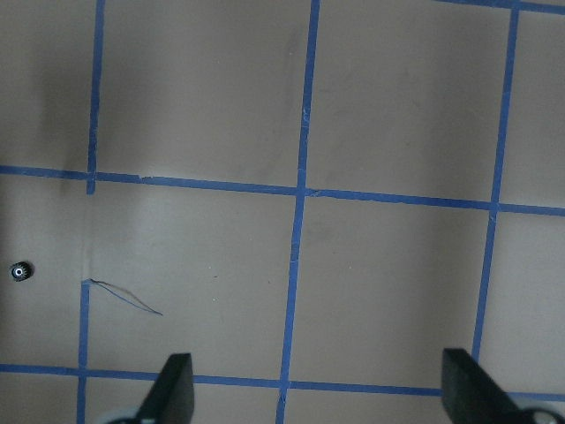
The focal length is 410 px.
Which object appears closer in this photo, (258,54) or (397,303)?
(258,54)

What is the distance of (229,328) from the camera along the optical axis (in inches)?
19.70

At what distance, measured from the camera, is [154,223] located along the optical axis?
1.592ft

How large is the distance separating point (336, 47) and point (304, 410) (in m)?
0.442

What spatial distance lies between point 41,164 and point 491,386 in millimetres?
504

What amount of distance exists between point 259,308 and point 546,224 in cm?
36.9

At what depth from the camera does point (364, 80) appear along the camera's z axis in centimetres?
48.0

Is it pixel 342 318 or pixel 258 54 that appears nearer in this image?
pixel 258 54

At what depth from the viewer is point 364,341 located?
509mm

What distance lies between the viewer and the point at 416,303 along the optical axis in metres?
0.508

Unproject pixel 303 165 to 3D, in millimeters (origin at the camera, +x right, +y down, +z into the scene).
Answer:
(22, -55, 486)

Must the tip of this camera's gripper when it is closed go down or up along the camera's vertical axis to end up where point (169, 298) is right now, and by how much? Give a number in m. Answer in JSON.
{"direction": "down", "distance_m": 0.046}

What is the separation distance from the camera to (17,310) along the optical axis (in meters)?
0.488

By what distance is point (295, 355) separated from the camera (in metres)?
0.507

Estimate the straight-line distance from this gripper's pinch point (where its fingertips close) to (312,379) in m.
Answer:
0.382

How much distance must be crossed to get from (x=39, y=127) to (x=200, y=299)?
0.893 feet

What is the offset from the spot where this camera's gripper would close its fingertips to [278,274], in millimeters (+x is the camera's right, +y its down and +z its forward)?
(-19, 18, 337)

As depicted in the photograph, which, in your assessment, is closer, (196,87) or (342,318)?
(196,87)

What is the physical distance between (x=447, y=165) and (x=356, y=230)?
0.438 feet

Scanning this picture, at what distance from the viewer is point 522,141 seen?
0.495 meters

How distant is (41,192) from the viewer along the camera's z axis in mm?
477

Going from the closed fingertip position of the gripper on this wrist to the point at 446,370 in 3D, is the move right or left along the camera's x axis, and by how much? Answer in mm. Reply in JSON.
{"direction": "right", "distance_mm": 44}

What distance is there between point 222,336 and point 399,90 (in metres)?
0.363

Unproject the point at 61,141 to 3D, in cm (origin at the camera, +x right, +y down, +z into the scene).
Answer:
(-25.7, -8.1, 47.2)

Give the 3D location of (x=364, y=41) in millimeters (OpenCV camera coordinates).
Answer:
(93, -198, 476)
